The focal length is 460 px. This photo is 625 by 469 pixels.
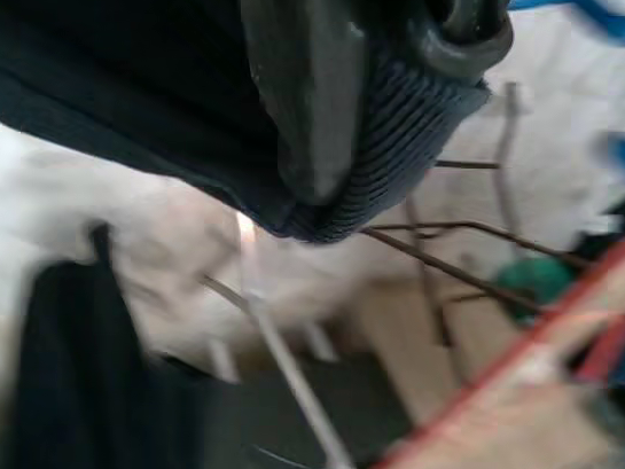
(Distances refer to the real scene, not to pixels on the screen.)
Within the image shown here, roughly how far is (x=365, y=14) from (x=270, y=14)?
15 millimetres

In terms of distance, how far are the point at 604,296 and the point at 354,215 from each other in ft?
2.117

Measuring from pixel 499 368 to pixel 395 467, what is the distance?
30.1 cm

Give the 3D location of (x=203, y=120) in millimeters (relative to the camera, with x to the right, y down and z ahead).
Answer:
(-23, -24, 97)

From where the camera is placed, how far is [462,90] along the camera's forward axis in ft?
0.250

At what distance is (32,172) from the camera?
0.879 meters

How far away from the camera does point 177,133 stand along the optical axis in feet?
0.325

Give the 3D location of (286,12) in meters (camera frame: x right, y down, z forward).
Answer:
(-0.004, -0.035, 0.072)

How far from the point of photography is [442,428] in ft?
2.596

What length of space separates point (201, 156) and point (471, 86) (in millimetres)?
55

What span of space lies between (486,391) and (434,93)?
2.508 feet

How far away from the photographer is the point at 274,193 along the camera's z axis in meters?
0.095

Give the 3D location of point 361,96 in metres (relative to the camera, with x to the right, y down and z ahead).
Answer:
(0.009, -0.024, 0.080)

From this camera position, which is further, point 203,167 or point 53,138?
point 53,138

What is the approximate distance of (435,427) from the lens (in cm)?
78.6

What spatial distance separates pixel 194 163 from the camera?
0.100 metres

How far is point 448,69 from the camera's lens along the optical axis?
0.243 ft

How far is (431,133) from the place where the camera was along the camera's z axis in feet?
0.269

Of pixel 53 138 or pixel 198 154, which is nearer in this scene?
pixel 198 154
